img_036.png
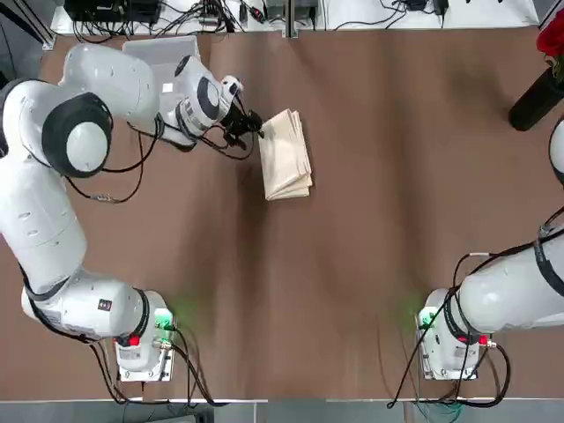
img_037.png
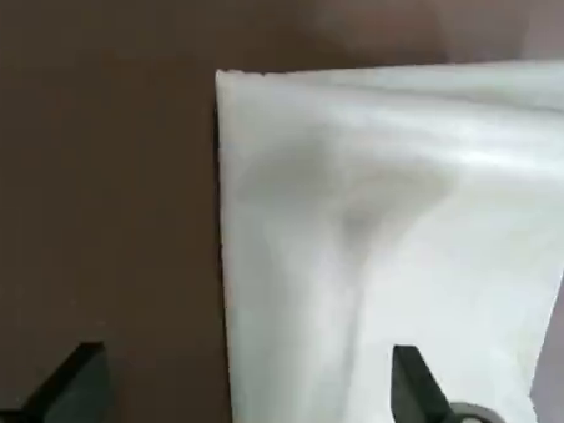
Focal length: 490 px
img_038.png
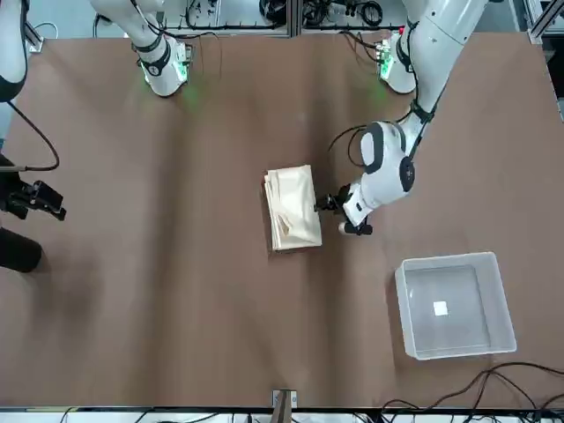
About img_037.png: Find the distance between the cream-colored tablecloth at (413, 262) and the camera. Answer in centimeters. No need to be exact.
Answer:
21 cm
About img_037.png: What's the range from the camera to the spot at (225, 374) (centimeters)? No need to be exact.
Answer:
21 cm
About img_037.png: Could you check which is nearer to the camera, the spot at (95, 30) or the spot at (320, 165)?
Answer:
The spot at (95, 30)
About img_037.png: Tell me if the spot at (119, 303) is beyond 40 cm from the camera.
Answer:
No
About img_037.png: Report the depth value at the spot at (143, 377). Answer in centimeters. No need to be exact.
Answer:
19 cm
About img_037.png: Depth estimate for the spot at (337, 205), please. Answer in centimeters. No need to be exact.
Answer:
19 cm
